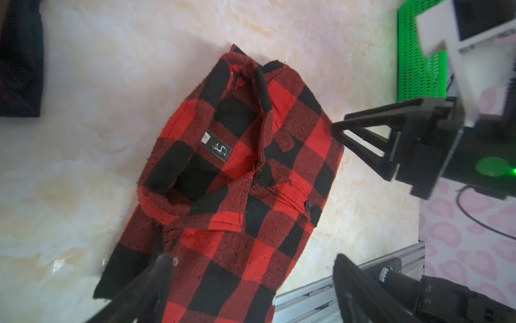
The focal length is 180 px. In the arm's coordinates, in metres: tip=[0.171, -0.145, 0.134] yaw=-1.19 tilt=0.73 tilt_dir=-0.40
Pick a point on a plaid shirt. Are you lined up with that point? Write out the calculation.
Plaid shirt: pixel (235, 212)
Going straight down, the gripper lands at: (201, 224)
Offset right in the picture ≈ 0.036 m
Offset up in the picture ≈ 0.005 m
Picture right, in the arm's axes = (cos(yaw), sin(yaw)) = (cos(-1.19), sin(-1.19)) = (0.372, -0.928)
Picture up, in the arm's axes = (-sin(yaw), cos(yaw)) = (0.928, 0.372)
Move = offset right × picture right + offset up × picture up = 0.036 × (0.372, -0.928) + 0.005 × (0.928, 0.372) = (0.018, -0.032) m
New position = tip + move = (0.171, -0.145) + (0.018, -0.032) = (0.189, -0.177) m
Length of the move = √(0.018² + (-0.032)²) = 0.037 m
Lined up (within 0.02 m)? 0.037 ≥ 0.02, so no
